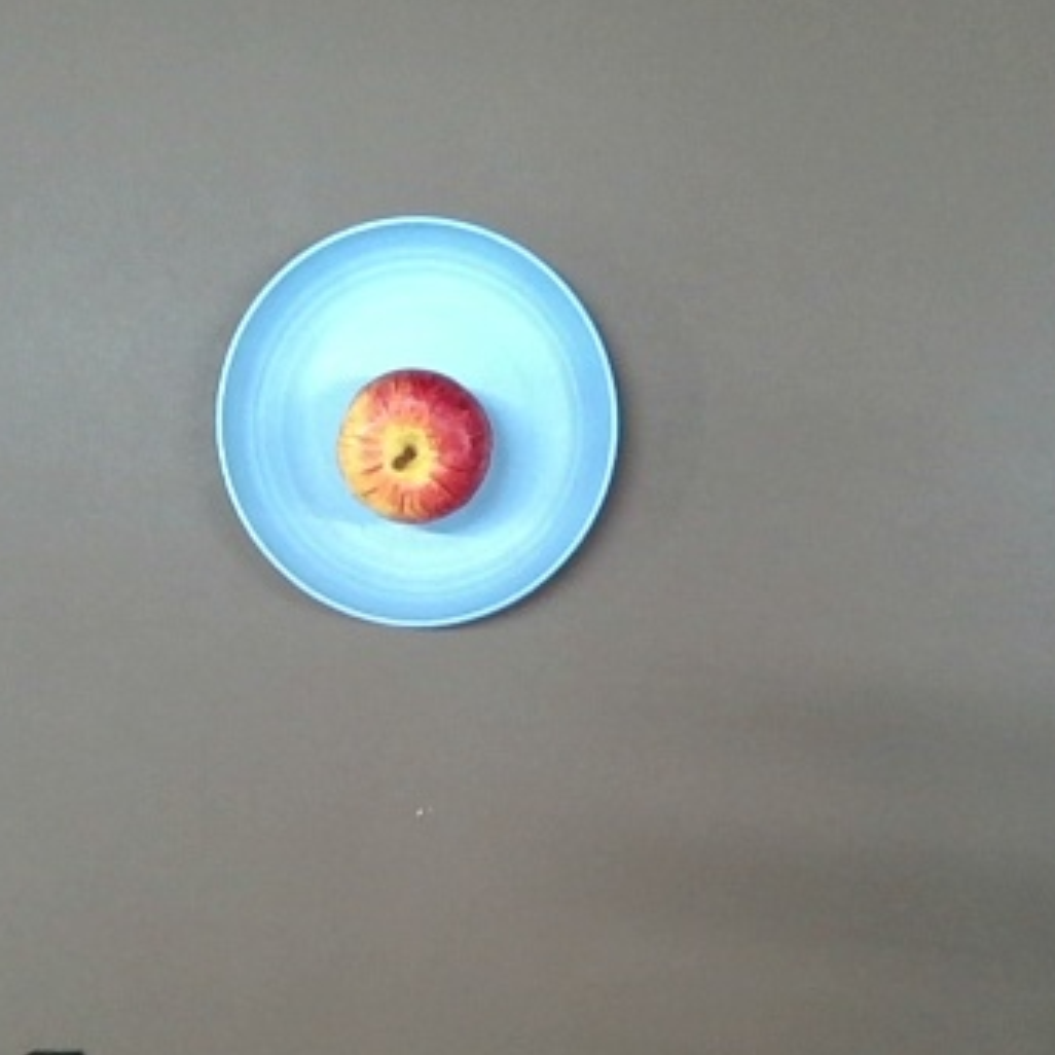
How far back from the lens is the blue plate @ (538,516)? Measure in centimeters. I'd say 60.5 cm.
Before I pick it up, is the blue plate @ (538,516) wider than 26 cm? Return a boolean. False
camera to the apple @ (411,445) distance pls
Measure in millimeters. Estimated at 550 mm.
